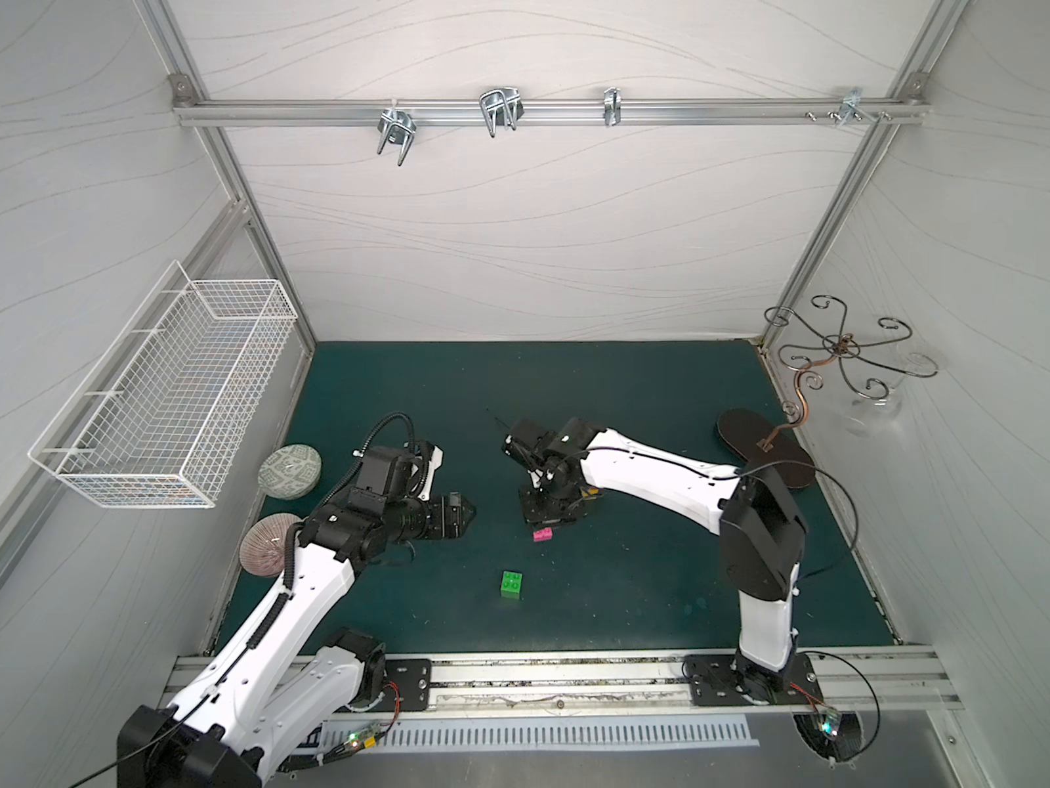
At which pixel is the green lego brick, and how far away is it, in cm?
(510, 584), 81.9 cm
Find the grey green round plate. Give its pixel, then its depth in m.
(291, 471), 0.981 m
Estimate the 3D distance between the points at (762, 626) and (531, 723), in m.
0.38
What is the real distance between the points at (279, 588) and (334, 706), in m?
0.22
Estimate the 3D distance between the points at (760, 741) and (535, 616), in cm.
37.2
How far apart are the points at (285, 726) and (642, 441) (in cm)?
49.6
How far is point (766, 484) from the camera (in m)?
0.50
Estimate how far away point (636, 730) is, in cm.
71.7
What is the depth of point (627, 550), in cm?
89.2
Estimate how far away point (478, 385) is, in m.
1.16
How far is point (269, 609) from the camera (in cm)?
46.2
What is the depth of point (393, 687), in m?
0.74
